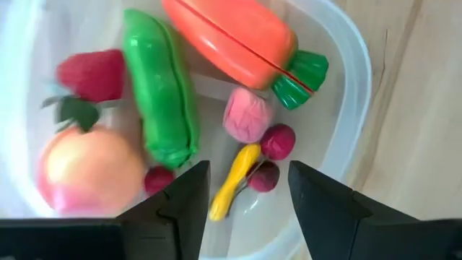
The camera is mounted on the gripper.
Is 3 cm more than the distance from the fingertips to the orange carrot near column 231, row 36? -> nope
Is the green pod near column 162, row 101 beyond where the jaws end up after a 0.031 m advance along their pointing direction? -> nope
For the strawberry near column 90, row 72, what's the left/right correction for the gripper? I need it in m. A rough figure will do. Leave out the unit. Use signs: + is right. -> -0.08
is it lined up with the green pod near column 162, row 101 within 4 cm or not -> nope
